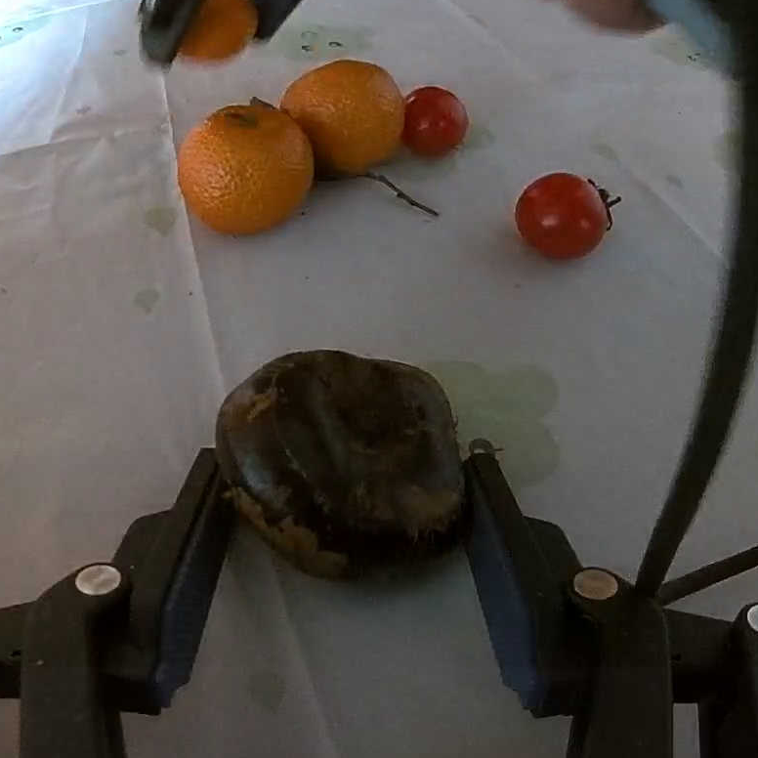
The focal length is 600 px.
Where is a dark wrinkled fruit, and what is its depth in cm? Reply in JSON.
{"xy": [340, 458], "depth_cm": 9.8}
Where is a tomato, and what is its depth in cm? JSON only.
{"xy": [433, 114], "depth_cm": 19.6}
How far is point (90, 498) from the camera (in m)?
0.117
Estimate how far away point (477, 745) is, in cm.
8.6
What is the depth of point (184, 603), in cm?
7.8
